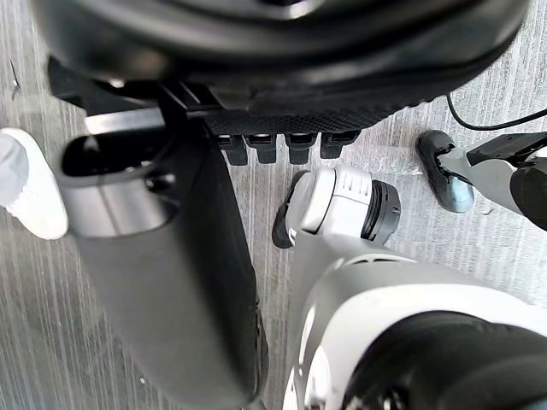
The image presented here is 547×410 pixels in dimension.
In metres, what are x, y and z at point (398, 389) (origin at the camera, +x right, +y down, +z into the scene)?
(0.038, 0.058, 0.085)

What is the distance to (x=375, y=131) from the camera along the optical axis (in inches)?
23.99

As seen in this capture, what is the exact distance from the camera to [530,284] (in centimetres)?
65.7

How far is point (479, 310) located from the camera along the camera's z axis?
107 mm

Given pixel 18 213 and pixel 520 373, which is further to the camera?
pixel 18 213

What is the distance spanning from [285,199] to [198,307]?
1.942ft

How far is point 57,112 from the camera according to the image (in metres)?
0.650

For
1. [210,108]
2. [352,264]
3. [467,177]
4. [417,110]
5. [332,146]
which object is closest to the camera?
[210,108]

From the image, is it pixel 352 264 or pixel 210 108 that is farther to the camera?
pixel 352 264

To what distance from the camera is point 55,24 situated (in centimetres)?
4.0

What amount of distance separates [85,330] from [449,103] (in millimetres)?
1126

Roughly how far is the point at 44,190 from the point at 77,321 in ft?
1.271

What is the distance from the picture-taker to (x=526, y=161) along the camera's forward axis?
0.329m

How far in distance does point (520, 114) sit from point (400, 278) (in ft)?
2.322

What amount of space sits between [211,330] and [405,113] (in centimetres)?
66.0

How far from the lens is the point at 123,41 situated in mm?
41

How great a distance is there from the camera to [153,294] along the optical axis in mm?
57

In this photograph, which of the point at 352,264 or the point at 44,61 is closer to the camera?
the point at 352,264

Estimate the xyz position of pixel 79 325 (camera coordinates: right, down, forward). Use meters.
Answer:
(-0.581, 0.336, 0.767)

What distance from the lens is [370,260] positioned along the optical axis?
0.164m

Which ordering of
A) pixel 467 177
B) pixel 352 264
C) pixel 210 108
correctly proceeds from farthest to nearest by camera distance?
1. pixel 467 177
2. pixel 352 264
3. pixel 210 108

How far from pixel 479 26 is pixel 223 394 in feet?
0.342

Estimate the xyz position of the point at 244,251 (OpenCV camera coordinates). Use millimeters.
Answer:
(-11, 13, 82)
